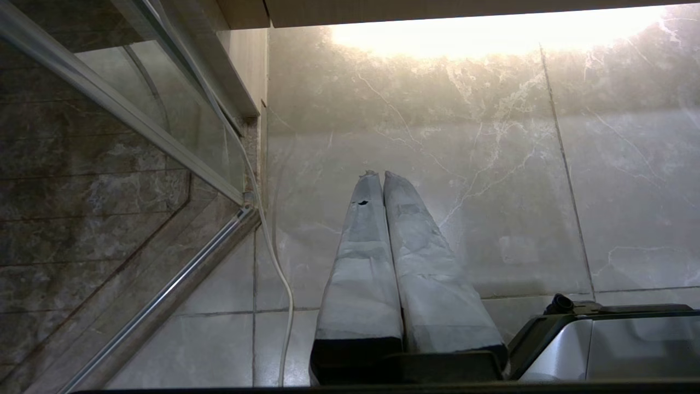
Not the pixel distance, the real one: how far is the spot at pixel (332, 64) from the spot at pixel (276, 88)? ~11.7cm
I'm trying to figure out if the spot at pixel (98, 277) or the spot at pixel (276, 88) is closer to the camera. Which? That would be the spot at pixel (98, 277).
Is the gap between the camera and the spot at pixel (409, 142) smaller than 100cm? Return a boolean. True
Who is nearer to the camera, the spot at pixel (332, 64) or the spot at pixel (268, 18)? The spot at pixel (268, 18) is in front.
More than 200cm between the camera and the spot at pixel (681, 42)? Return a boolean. False
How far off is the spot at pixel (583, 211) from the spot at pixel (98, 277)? About 81.8cm apart.
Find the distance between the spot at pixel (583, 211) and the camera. 61.8cm from the camera.
